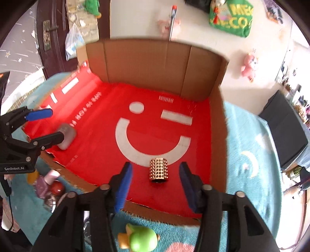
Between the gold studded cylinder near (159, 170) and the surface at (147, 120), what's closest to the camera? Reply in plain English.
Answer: Looking at the gold studded cylinder near (159, 170) and the surface at (147, 120), the camera sits closer to the gold studded cylinder near (159, 170).
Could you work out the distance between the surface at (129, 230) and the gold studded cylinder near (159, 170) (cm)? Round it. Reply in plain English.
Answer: distance from the surface at (129, 230) to the gold studded cylinder near (159, 170) is roughly 9 cm
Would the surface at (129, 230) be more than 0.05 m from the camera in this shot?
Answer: Yes
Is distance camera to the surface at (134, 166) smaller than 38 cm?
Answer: Yes
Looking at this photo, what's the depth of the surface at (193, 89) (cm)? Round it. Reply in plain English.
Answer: Along the camera's viewing axis, the surface at (193, 89) is 25 cm out.
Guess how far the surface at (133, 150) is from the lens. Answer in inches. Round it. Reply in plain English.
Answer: The surface at (133, 150) has a depth from the camera of 7 in.
